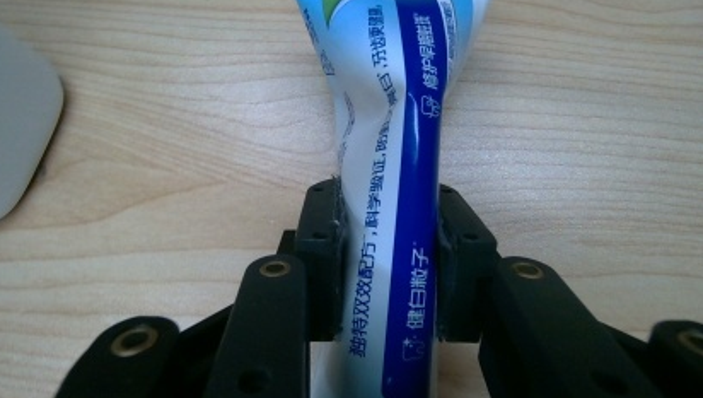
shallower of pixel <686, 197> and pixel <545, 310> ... pixel <545, 310>
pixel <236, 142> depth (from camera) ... 131 millimetres
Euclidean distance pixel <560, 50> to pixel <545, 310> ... 105 millimetres
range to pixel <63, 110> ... 140 millimetres
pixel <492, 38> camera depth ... 131 millimetres
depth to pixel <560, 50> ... 128 millimetres
